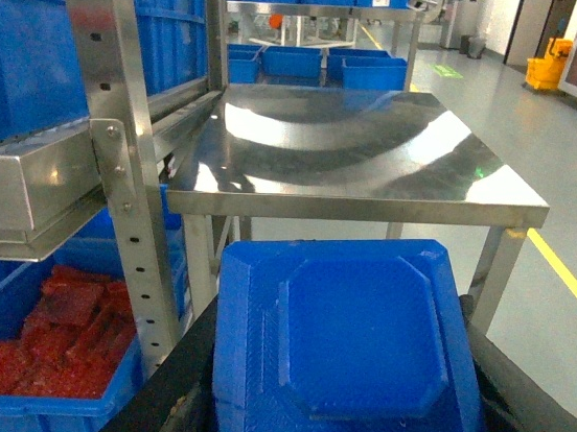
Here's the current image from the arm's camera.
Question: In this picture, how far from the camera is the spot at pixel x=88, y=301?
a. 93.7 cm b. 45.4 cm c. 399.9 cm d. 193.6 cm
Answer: a

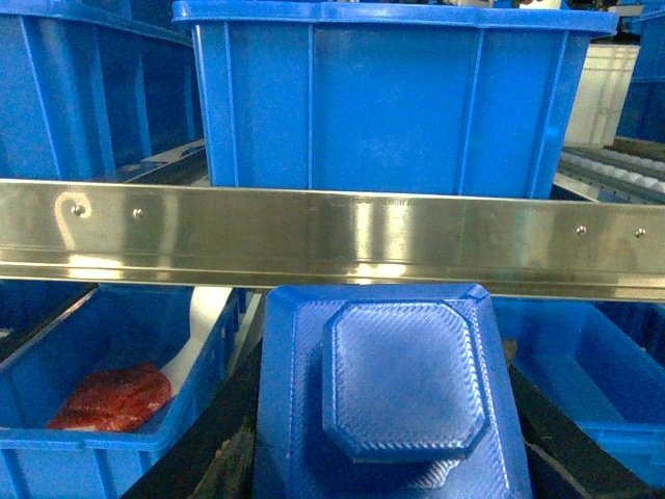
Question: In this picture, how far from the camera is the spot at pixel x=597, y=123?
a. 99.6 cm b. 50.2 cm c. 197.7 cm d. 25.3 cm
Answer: a

